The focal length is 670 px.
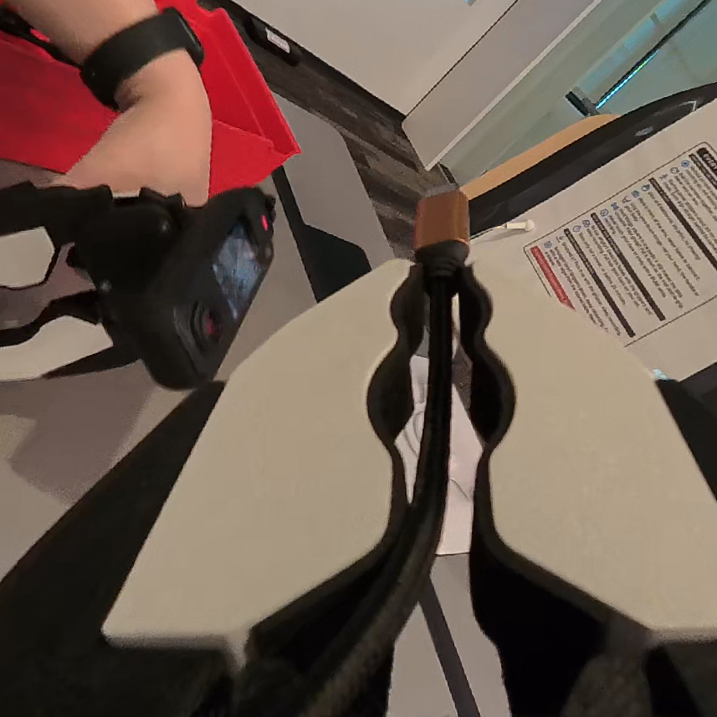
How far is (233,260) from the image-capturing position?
1.065ft

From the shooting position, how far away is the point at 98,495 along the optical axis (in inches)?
3.35

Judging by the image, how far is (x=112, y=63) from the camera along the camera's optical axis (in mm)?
388

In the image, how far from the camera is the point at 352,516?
3.06 inches

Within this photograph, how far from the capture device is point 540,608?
69mm

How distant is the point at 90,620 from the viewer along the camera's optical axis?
0.234ft

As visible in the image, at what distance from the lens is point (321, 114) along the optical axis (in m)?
3.12

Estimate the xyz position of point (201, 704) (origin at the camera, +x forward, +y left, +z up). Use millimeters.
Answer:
(65, 13, -30)

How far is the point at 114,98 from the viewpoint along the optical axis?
40.4 centimetres

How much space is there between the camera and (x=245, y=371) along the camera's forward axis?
10.1 centimetres
